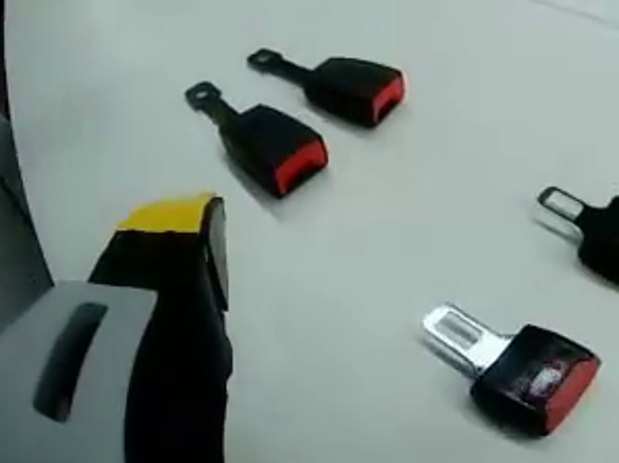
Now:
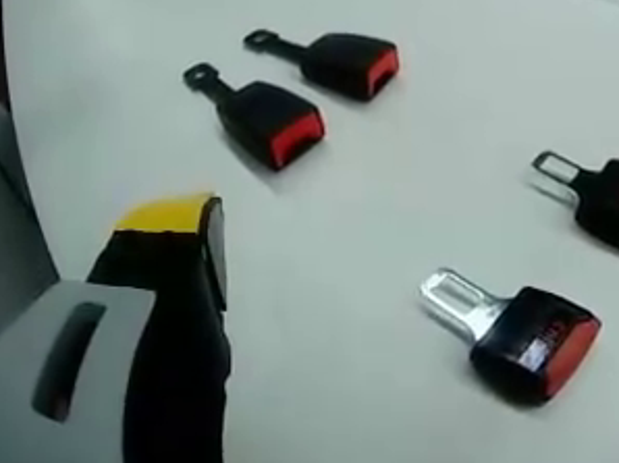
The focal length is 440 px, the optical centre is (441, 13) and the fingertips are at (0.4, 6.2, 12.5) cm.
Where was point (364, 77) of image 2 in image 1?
[369, 104]
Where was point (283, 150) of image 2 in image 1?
[286, 177]
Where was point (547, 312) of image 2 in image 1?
[548, 350]
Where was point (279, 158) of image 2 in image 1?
[282, 185]
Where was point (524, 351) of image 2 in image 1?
[525, 387]
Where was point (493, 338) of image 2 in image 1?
[494, 374]
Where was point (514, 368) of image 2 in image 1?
[513, 404]
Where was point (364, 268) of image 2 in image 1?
[367, 299]
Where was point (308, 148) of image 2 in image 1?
[311, 176]
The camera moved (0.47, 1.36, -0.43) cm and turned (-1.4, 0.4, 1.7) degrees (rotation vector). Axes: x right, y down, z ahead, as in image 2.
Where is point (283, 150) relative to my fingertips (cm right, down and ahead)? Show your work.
Same point in image 1: (286, 177)
Lens distortion: too large to triangulate
Depth: about 26.6 cm
Right of the camera: about -10.4 cm
Down from the camera: about 9.0 cm
Offset = (right, down, depth) - fingertips = (-10.4, 9.0, 26.6) - (0.4, 6.2, 12.5) = (-10.8, 2.8, 14.1) cm
Would closing now pinch that exact spot? no
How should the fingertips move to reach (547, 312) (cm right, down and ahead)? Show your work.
Same point in image 1: (548, 350)
Lens distortion: too large to triangulate
Depth: about 15.7 cm
Right of the camera: about 4.7 cm
Down from the camera: about 13.2 cm
Offset = (right, down, depth) - fingertips = (4.7, 13.2, 15.7) - (0.4, 6.2, 12.5) = (4.3, 7.0, 3.2) cm
Would closing now pinch that exact spot? no
